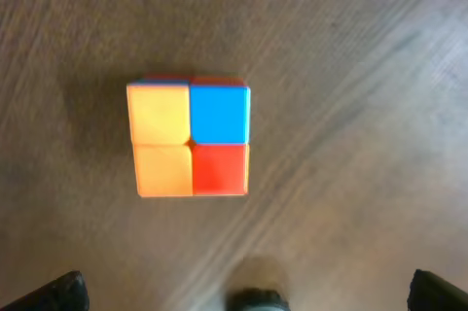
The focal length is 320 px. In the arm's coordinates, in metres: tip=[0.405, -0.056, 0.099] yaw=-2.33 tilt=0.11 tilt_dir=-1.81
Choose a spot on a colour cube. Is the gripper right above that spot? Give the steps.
Colour cube: pixel (188, 111)
Going straight down, the gripper lands at: (224, 166)
Gap right in the image: about -0.017 m
Gap up in the image: about 0.044 m
Image right, in the arm's axes = (cos(yaw), sin(yaw)) = (cos(-2.33), sin(-2.33)) = (-0.688, -0.725)
Image up, in the arm's axes = (-sin(yaw), cos(yaw)) = (0.725, -0.688)
Move = gap right * image right + gap up * image up = -0.017 * (-0.688, -0.725) + 0.044 * (0.725, -0.688) = (0.044, -0.018) m
New position = tip + move = (0.405, -0.056) + (0.044, -0.018) = (0.449, -0.074) m
Distance to move = sqrt(0.044^2 + (-0.018)^2) = 0.048 m
Lined up (within 0.02 m)? 0.048 >= 0.02, so no
